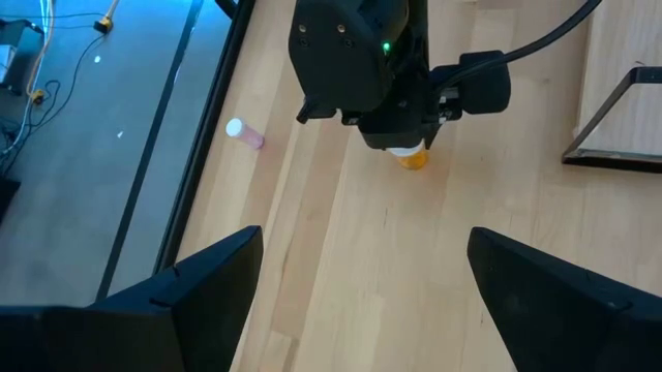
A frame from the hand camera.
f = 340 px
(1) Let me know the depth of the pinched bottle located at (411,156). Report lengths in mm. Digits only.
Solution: 385
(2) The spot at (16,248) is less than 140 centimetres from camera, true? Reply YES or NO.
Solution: NO.
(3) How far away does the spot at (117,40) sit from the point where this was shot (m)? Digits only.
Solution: 2.211
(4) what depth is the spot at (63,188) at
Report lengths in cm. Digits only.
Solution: 201.7
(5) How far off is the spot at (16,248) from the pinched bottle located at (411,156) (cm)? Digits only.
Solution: 265.0
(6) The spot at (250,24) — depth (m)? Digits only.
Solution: 0.599
